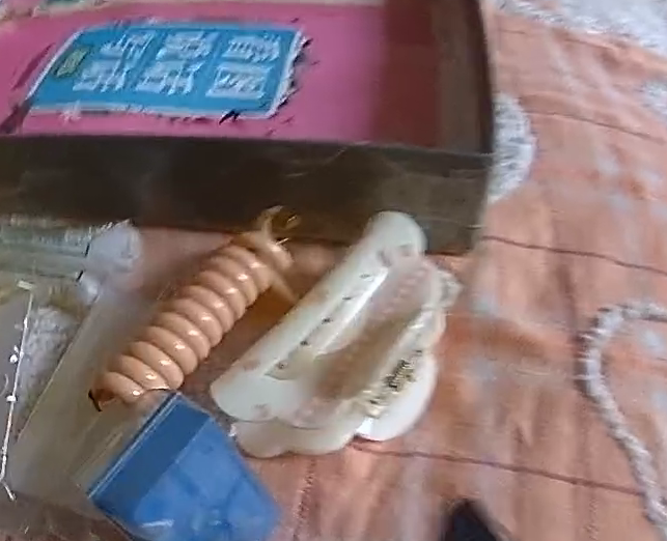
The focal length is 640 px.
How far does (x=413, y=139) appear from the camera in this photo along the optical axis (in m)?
0.246

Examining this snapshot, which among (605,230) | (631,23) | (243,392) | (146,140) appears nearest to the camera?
(243,392)

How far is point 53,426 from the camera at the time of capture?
15.4cm

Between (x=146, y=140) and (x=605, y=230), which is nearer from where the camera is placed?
(x=146, y=140)

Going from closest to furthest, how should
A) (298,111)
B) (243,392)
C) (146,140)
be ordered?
(243,392) < (146,140) < (298,111)

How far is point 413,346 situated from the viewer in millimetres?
164

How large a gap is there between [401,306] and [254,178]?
0.199 feet

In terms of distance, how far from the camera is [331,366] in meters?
0.160

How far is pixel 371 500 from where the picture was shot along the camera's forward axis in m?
0.156

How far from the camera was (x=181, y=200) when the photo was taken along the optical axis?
0.669 ft

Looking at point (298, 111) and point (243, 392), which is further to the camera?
point (298, 111)

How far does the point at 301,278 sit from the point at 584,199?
111 mm

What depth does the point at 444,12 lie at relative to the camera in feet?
1.043

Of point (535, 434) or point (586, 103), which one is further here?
point (586, 103)

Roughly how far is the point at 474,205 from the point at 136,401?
113mm

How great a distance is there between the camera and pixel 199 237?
8.45 inches

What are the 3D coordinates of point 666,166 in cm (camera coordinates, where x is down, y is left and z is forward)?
(-4.5, -14.1, 23.9)

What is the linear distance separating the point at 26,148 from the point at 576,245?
0.187 m

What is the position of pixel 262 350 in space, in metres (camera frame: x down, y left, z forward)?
(0.020, 0.018, 0.160)

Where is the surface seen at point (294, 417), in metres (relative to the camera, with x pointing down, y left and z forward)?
(0.035, 0.009, 0.152)

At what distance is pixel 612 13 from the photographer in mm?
350

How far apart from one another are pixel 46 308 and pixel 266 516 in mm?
102

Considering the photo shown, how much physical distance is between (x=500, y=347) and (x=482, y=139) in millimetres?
65
